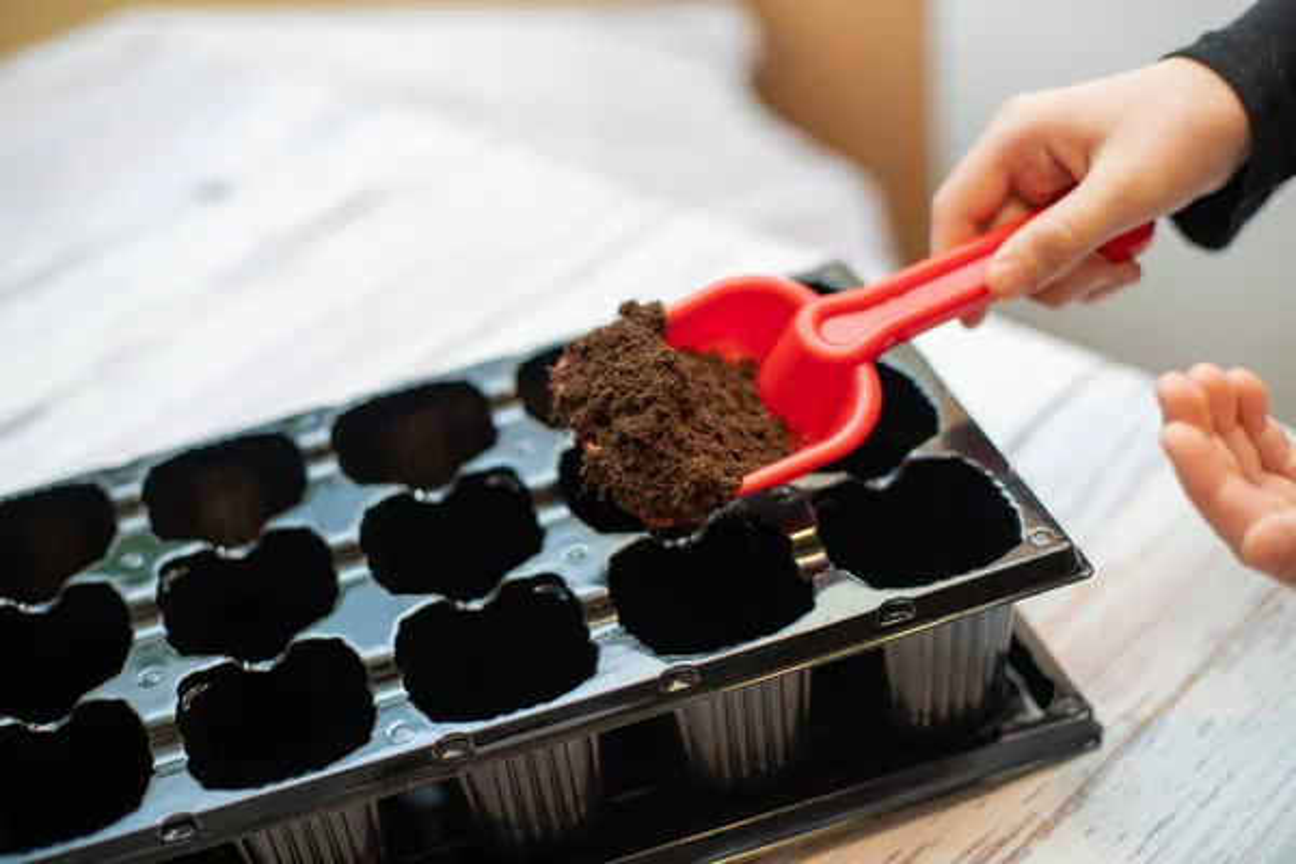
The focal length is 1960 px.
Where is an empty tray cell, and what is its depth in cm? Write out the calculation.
Location: (919, 525)
Edge pixels: (819, 534), (1018, 515)
Size in pixels = √((1018 - 819)² + (534 - 515)²) = 200 px
Real size ≈ 5.4 cm
Distance from the camera = focal length · real size / size in pixels = 1960 · 5.4 / 200 = 52.9 cm
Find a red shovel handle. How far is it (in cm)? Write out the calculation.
Location: (929, 294)
Edge pixels: (817, 333), (1154, 225)
Size in pixels = √((1154 - 817)² + (333 - 225)²) = 354 px
Real size ≈ 9.7 cm
Distance from the camera = focal length · real size / size in pixels = 1960 · 9.7 / 354 = 53.7 cm
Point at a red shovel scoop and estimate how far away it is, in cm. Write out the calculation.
Location: (839, 342)
Edge pixels: (675, 346), (1150, 225)
Size in pixels = √((1150 - 675)² + (346 - 225)²) = 490 px
Real size ≈ 13.4 cm
Distance from the camera = focal length · real size / size in pixels = 1960 · 13.4 / 490 = 53.6 cm
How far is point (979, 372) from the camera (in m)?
0.644
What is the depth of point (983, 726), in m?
0.523
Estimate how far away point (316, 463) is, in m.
0.546
